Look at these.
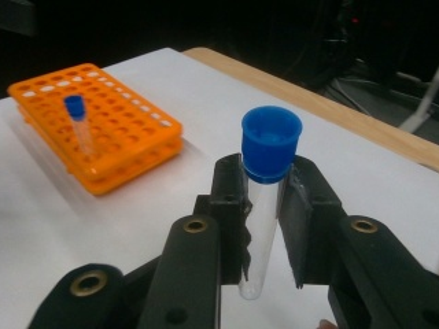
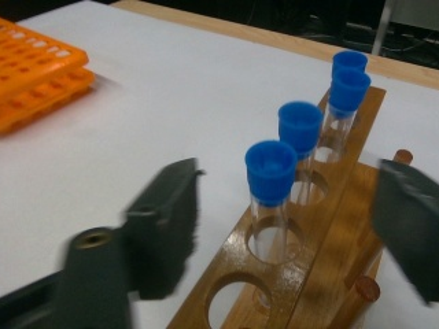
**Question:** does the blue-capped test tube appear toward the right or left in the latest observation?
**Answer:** Right

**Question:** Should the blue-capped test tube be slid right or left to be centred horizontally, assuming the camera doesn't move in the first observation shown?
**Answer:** Right

